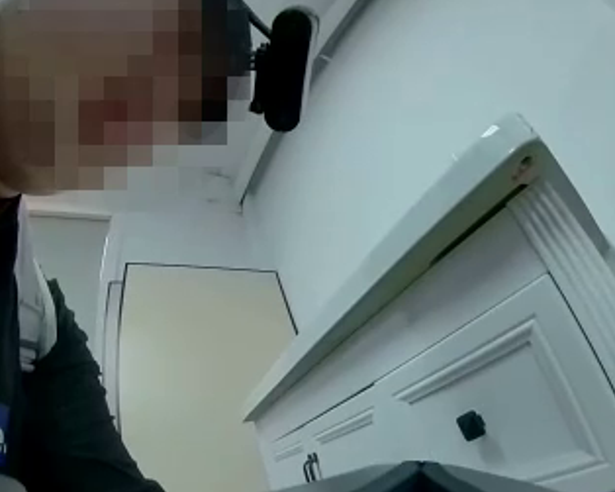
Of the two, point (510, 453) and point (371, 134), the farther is point (371, 134).
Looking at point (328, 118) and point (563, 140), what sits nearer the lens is point (563, 140).
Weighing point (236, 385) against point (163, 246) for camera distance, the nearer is point (236, 385).
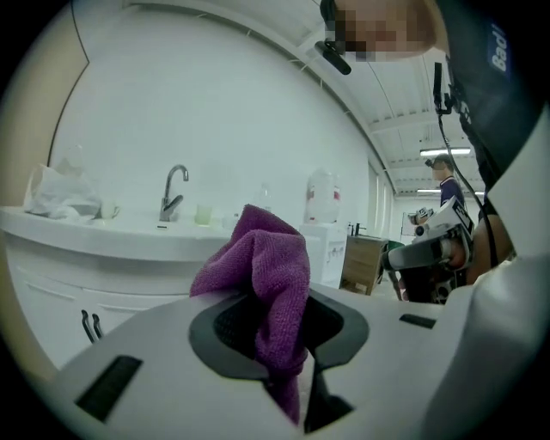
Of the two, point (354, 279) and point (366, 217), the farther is point (366, 217).
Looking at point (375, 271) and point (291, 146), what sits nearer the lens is point (291, 146).
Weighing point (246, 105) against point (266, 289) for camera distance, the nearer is point (266, 289).
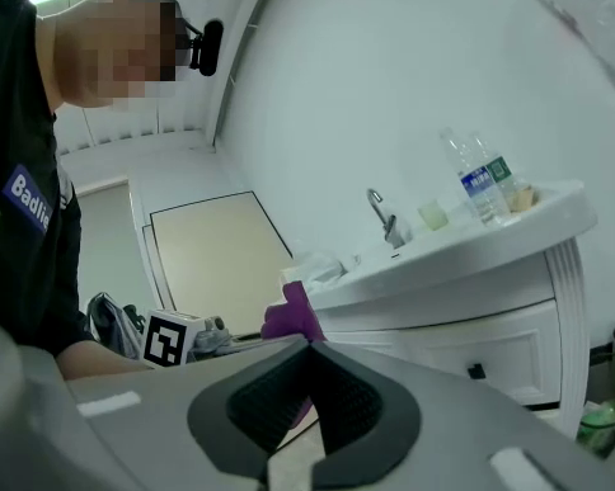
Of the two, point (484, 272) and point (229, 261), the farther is point (229, 261).
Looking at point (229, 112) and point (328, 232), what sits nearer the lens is point (328, 232).
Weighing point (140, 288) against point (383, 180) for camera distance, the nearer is point (383, 180).
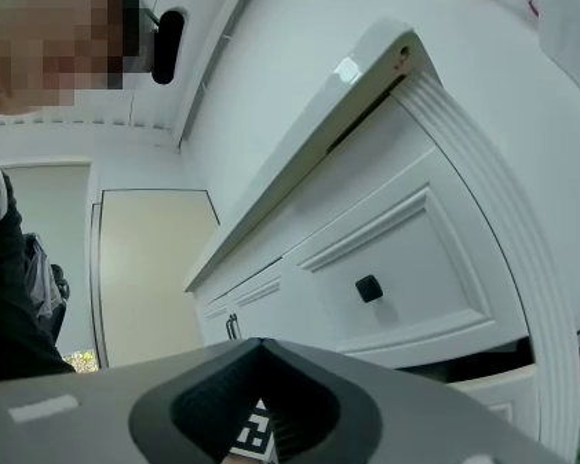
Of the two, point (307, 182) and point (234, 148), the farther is point (234, 148).
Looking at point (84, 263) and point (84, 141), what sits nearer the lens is point (84, 263).
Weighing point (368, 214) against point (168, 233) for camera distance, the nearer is point (368, 214).
